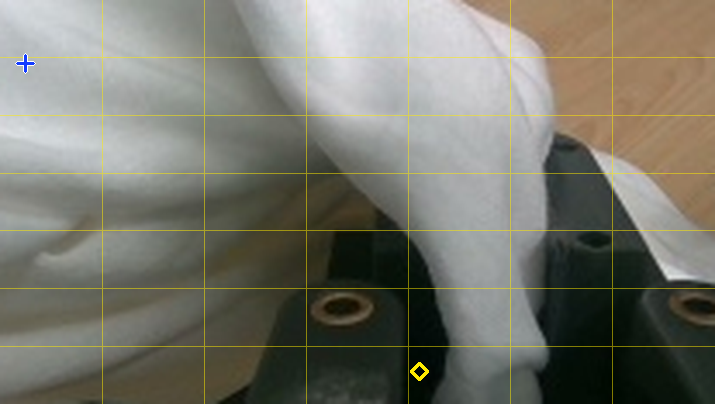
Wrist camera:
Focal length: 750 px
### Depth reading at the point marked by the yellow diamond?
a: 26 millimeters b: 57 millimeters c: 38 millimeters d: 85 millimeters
d

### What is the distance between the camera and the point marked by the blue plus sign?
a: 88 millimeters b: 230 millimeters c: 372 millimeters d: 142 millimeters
a

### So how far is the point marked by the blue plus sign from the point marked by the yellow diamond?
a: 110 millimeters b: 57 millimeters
b

